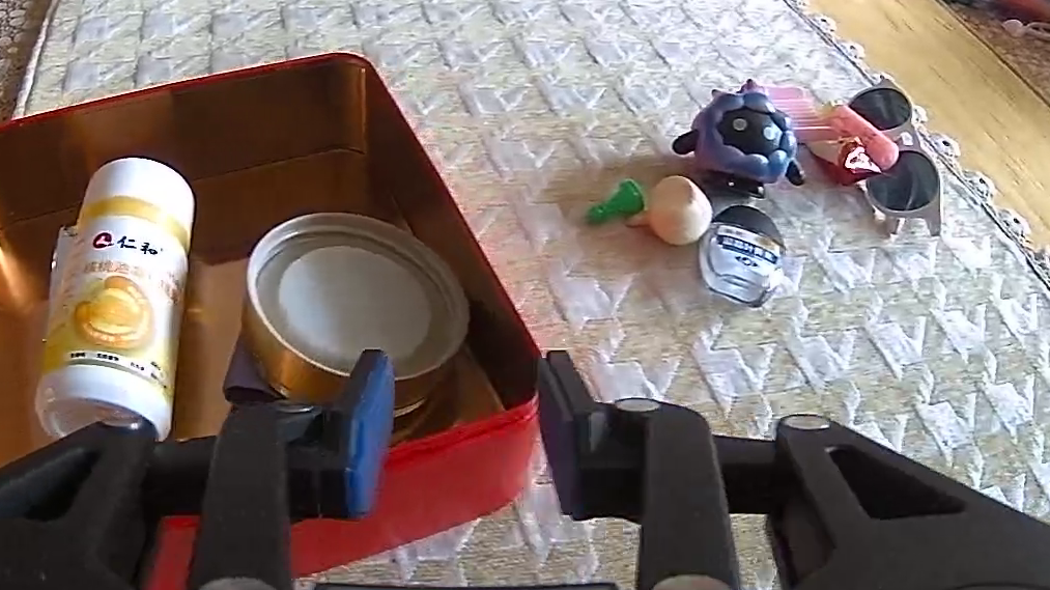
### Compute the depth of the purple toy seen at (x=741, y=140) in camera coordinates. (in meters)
0.339 meters

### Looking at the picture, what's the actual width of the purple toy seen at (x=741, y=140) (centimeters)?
4.9 centimeters

